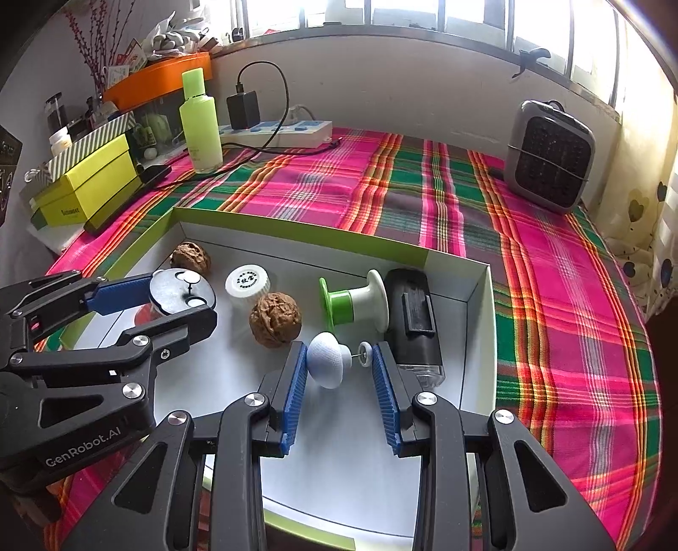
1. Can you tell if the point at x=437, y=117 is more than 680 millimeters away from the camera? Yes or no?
no
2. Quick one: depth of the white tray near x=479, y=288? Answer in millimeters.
Roughly 135 millimeters from the viewpoint.
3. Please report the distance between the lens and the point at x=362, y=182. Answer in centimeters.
It's 26.1 centimeters away.
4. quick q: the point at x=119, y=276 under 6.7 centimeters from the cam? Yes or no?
no
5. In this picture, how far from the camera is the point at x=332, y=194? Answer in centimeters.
The camera is 24.3 centimeters from the point at x=332, y=194.
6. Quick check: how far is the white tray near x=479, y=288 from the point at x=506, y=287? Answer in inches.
Roughly 2.1 inches.
